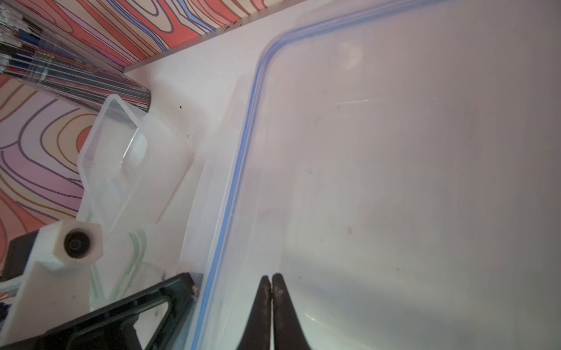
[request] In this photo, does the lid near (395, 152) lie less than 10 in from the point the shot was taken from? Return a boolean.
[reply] true
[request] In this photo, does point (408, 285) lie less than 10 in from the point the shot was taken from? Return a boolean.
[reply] true
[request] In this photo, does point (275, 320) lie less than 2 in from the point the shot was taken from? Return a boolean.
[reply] false
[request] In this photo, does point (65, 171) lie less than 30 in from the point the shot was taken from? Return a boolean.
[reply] true
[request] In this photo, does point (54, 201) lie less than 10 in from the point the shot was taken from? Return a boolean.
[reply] false
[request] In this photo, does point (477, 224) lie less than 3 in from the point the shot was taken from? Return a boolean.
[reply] false
